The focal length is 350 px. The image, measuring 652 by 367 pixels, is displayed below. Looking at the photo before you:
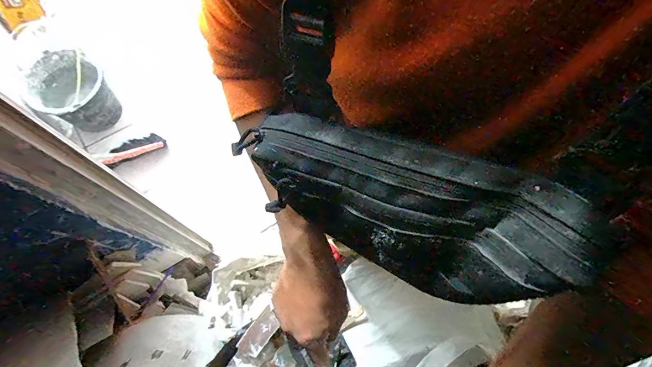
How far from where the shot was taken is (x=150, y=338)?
0.684 meters

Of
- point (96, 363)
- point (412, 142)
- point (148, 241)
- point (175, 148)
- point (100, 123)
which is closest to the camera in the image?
point (412, 142)

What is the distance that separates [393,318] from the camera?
2.507 feet

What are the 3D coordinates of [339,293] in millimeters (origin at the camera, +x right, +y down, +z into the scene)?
(15, 120, 376)

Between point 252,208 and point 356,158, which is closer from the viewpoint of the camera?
point 356,158

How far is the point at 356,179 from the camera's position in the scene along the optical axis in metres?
0.231

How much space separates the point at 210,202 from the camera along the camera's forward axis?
1.527m

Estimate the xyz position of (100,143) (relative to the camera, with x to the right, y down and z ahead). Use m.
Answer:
(-0.858, -0.153, 1.318)

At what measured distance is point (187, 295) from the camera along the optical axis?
0.873 metres

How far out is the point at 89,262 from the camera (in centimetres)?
65.3

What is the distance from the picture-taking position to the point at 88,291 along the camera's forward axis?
0.676 meters

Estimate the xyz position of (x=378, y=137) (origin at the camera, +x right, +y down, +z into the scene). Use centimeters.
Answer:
(3.4, -3.0, 22.4)

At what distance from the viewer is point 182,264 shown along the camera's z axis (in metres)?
1.023

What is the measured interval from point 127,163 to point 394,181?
1319mm

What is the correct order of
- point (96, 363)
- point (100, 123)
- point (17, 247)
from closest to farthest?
1. point (17, 247)
2. point (96, 363)
3. point (100, 123)

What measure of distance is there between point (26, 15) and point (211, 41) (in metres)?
1.476

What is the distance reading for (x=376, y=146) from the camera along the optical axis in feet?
0.737

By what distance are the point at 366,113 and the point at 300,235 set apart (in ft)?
0.566

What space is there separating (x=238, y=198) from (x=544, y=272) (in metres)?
1.481

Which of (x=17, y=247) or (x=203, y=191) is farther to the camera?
(x=203, y=191)

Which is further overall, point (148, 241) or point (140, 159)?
point (140, 159)

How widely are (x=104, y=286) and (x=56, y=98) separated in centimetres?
81.6

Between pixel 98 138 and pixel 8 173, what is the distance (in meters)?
1.038
